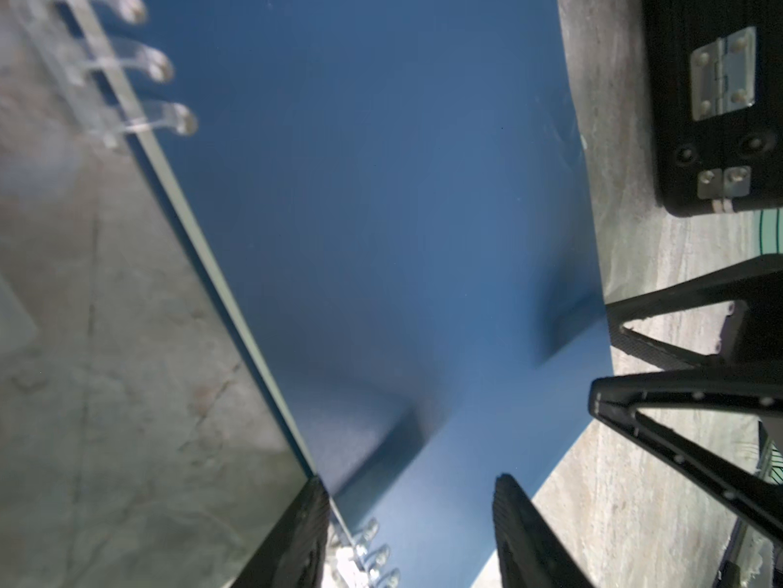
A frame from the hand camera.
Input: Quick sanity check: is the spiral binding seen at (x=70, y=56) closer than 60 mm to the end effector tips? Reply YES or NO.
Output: NO
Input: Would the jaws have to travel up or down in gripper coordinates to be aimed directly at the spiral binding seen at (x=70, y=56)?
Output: up
